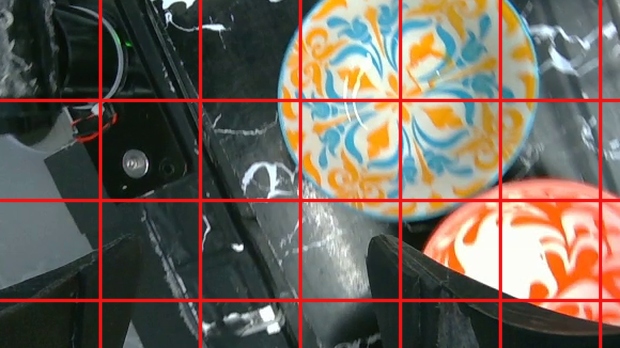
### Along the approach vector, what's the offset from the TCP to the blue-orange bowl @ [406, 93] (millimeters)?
115 millimetres

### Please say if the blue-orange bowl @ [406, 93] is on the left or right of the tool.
right

